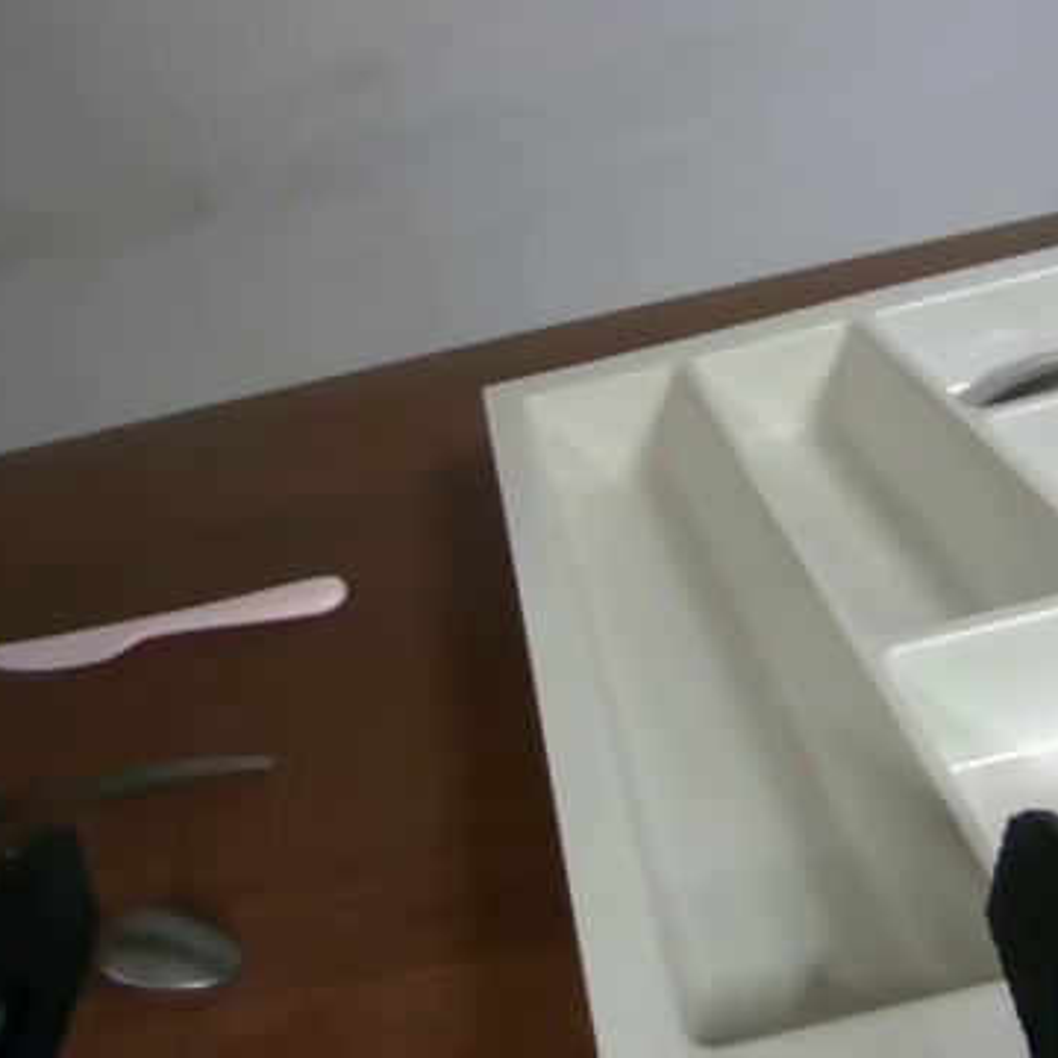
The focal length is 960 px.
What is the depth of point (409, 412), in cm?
54.7
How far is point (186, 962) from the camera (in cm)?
27.8
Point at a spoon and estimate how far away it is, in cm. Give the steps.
Pixel: (171, 953)
Edge pixels: (171, 912), (171, 988)
Size in pixels = 988 − 912 = 76 px
True size ≈ 2.2 cm
Distance from the camera = focal length × true size / size in pixels = 960 × 2.2 / 76 = 27.8 cm
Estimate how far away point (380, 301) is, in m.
0.590
